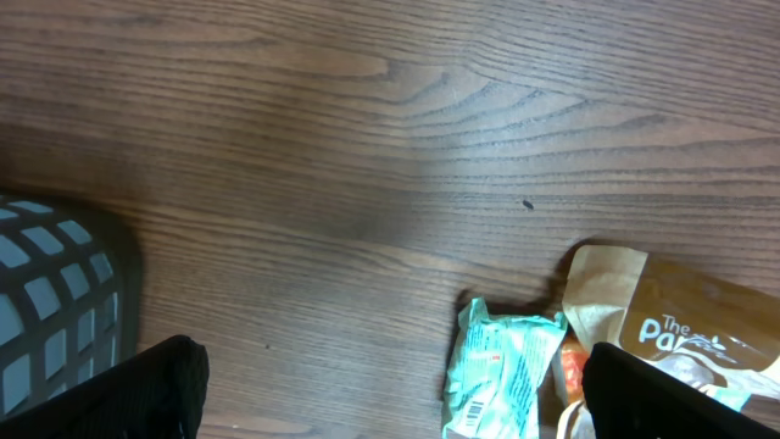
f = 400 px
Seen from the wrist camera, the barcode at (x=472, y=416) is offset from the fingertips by 5.9 cm to the right.
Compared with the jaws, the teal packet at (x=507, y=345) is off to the right.
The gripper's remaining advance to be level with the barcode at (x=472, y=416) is 12.4 cm.
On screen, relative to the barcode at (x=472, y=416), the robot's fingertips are higher.
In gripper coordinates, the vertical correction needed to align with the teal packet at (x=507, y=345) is 12.0 cm down.
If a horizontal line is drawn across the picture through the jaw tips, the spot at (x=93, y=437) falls below it.
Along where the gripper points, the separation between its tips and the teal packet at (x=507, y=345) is 13.0 cm.
